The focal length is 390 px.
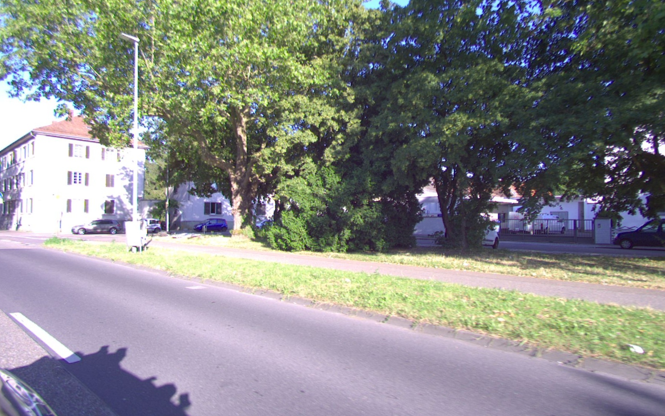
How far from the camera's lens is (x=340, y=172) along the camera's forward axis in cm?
1693

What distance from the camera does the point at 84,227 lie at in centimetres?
3834

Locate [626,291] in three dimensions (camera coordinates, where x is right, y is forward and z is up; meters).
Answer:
(6.04, 7.89, -1.67)

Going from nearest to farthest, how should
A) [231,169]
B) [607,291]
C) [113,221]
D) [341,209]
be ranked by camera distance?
1. [607,291]
2. [341,209]
3. [231,169]
4. [113,221]

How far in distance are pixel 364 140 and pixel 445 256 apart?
5935mm

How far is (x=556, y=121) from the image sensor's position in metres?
11.1

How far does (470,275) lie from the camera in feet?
34.3

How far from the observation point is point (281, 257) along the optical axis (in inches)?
625

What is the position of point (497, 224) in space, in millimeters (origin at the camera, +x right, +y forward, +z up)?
(6921, 16198, -649)

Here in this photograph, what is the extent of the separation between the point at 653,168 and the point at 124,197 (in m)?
47.4

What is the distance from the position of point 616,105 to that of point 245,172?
18871 mm

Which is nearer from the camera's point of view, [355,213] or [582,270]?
[582,270]

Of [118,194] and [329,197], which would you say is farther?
[118,194]

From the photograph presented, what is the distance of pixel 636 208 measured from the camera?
1685cm

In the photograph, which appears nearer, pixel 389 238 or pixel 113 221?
pixel 389 238

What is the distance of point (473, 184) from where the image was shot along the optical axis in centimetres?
1592

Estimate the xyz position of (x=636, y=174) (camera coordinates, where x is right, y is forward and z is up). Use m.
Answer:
(10.19, 12.84, 1.09)

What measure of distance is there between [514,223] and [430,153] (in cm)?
2545

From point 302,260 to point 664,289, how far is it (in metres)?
10.3

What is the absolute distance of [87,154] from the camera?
139 ft

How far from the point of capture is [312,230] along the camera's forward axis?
16579mm

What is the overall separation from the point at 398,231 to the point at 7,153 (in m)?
54.8

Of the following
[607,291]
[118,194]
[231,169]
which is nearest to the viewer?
[607,291]
